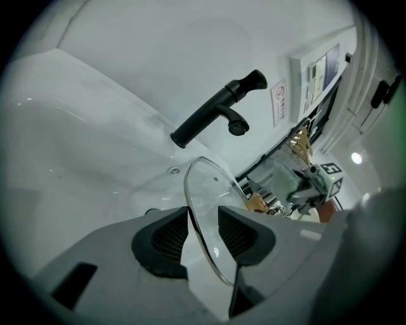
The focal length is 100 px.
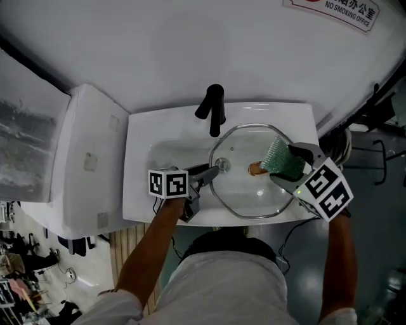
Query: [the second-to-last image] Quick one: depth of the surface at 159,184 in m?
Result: 0.19 m
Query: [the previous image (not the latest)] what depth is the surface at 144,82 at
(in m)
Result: 0.16 m
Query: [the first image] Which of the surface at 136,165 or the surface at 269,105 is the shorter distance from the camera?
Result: the surface at 136,165
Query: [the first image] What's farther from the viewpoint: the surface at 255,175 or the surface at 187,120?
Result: the surface at 255,175
